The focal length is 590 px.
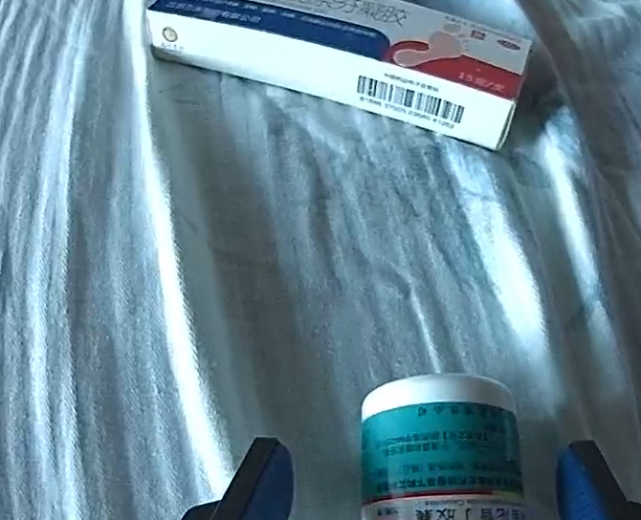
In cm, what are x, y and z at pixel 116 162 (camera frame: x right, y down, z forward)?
(-6.5, -3.1, 17.8)

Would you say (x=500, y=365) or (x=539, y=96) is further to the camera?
(x=539, y=96)

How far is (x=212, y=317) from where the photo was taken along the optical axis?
0.148 meters

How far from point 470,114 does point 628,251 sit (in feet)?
0.211

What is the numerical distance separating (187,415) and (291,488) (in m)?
0.033

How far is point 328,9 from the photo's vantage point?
18.6 centimetres

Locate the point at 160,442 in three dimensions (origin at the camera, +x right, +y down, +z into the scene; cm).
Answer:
(-3.9, 4.2, 13.3)

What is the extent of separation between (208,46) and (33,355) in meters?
0.113

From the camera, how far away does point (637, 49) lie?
21.5cm

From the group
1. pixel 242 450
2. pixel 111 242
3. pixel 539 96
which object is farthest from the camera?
pixel 539 96

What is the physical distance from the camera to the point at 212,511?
0.288 ft

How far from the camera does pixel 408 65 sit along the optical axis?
170mm

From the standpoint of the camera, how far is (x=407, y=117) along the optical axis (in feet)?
0.602

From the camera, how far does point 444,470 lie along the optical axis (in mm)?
96

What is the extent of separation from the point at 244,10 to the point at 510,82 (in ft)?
0.296

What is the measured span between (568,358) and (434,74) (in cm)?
9.1

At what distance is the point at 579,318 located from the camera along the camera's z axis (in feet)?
0.479

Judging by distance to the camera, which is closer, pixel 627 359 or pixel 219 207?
pixel 627 359

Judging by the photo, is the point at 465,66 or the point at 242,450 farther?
the point at 465,66

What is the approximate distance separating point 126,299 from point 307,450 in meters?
0.063

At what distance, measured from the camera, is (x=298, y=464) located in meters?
0.130

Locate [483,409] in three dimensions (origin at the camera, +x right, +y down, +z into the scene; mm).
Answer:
(29, 27, 103)

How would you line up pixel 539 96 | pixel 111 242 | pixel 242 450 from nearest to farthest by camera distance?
pixel 242 450 < pixel 111 242 < pixel 539 96
